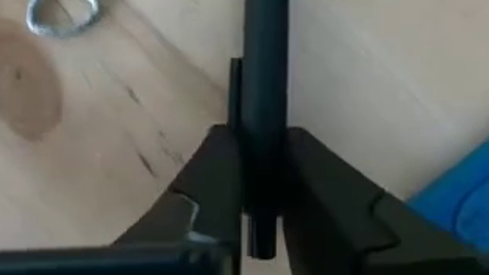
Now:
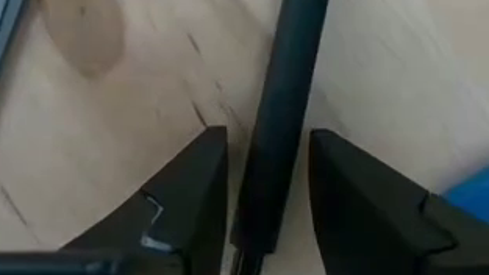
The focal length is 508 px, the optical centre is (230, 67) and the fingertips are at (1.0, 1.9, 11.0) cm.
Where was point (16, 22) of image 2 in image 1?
out of view
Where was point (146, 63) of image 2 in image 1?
[86, 119]
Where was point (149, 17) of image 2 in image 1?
[83, 74]
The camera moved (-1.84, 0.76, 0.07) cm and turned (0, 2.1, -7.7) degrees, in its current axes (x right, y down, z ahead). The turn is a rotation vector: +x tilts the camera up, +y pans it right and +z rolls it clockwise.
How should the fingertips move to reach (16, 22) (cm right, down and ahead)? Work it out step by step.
In image 1: out of view, so can't triangulate
Depth by eye ≈ 10.4 cm
Right of the camera = (x - centre x) * depth / focal length = (16 - 230) * 10.4 / 508 = -4.4 cm
Down from the camera = (y - centre y) * depth / focal length = (22 - 67) * 10.4 / 508 = -0.9 cm
Offset = (right, down, depth) - fingertips = (-4.4, -0.9, 10.4) - (1.0, 1.9, 11.0) = (-5.4, -2.8, -0.6) cm
Is that point where the fingertips would close? no
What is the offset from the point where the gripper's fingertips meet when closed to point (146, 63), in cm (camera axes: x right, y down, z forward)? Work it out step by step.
In image 1: (86, 119)
Lens distortion: small
Corrected for the turn = (86, 119) rotated by (0, -2.1, 7.7) degrees = (60, 98)
Shift in x = 60 - 146 = -86 px
Pixels from centre = 60 - 230 = -170 px
Depth = (focal length * move right - pixels from centre * move ahead) / shift = (508 * (-1.84) - (-170) * 0.07) / (-86) = (-934.72 - (-11.9)) / (-86) = -922.82 / (-86) = 10.7 cm
Right of the camera = (x - centre x) * depth / focal length = (146 - 230) * 10.7 / 508 = -1.8 cm
Down from the camera = (y - centre y) * depth / focal length = (63 - 67) * 10.7 / 508 = -0.1 cm
Offset = (right, down, depth) - fingertips = (-1.8, -0.1, 10.7) - (1.0, 1.9, 11.0) = (-2.8, -2.0, -0.3) cm
Is that point where the fingertips would close? no
